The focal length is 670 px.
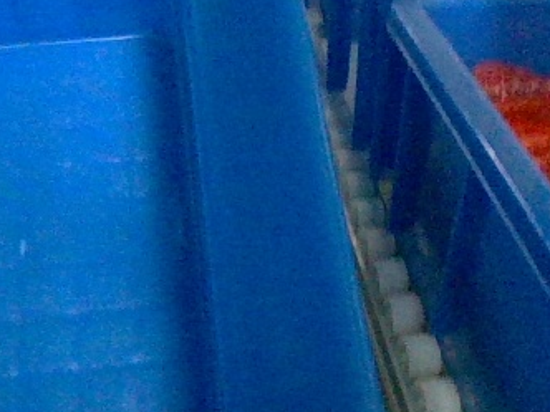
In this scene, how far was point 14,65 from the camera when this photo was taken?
283 mm

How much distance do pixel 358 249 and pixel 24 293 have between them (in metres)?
0.267

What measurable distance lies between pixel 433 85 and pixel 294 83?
0.287m

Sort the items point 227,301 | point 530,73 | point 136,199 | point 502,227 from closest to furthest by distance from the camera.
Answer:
point 227,301
point 136,199
point 502,227
point 530,73

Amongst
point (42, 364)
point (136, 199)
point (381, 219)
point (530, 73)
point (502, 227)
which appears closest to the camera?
point (42, 364)

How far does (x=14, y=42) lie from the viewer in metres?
0.281

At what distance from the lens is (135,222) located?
26.3 centimetres

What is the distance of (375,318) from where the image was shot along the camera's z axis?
43.3 cm

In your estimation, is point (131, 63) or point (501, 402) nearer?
point (131, 63)

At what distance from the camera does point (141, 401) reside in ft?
0.736

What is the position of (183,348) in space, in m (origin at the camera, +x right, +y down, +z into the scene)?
(-0.036, 0.056, 0.252)

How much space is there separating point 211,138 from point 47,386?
0.162 metres

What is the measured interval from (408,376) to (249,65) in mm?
370

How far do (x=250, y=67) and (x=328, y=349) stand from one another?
0.039 meters

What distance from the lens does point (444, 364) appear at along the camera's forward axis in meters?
0.424

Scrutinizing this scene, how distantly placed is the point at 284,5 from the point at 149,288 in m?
0.173

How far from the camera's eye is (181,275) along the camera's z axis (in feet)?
0.883

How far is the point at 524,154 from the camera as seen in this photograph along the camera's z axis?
11.65 inches

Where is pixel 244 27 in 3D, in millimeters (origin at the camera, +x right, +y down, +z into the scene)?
(-4, -24, 93)

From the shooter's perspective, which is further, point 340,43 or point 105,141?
point 340,43

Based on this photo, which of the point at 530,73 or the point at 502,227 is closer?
the point at 502,227

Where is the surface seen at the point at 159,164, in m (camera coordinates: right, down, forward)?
(-0.050, -0.018, 0.289)

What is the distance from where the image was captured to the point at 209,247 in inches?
3.05
